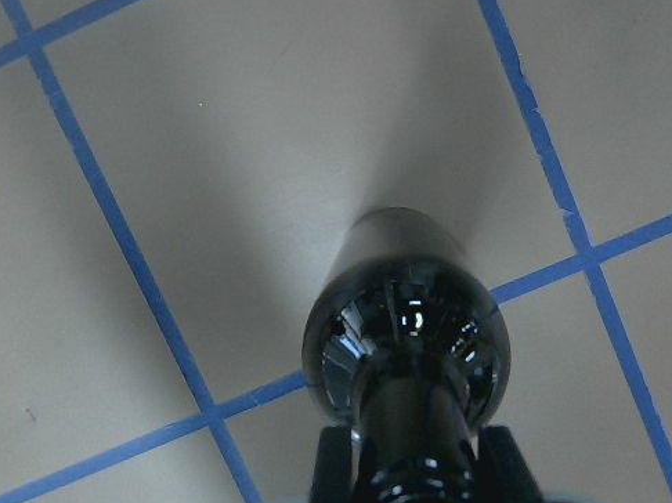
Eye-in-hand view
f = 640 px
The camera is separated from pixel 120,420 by 15.7 in.
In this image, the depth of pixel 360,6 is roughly 13.5 in.
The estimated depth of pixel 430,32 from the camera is 13.5 in.
